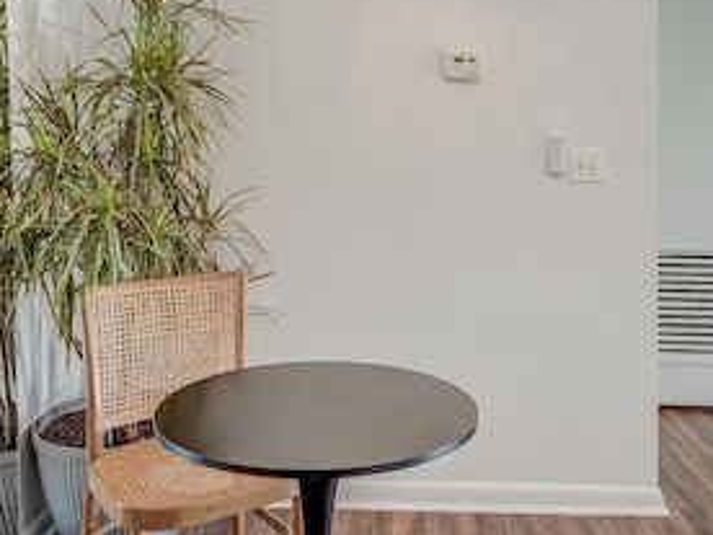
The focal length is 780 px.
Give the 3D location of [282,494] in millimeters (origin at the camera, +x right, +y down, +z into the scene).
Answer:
(-158, 484, 1788)

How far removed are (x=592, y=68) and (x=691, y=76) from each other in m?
1.29

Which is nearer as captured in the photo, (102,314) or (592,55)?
(102,314)

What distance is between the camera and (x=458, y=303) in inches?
106

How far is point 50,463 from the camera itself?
2236 mm

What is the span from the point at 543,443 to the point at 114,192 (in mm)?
1636

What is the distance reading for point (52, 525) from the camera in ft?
8.23

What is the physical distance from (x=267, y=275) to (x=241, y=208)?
0.80ft

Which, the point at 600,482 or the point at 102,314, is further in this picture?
the point at 600,482

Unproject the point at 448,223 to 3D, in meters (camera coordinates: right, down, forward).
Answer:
(0.31, -0.16, 2.65)

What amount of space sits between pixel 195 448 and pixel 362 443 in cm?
28

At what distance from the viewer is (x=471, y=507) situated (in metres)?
2.74

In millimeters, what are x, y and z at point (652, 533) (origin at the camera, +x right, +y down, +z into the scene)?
(939, 824, 2582)

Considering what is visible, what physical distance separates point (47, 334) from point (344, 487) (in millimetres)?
1077

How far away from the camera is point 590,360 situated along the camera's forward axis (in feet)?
8.83

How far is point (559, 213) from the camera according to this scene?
2626mm

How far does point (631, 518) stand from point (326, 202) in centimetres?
145

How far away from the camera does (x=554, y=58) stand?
2.55 m

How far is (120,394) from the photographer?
2.00 meters

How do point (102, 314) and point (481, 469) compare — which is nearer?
point (102, 314)

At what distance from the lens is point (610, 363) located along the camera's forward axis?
2690 millimetres
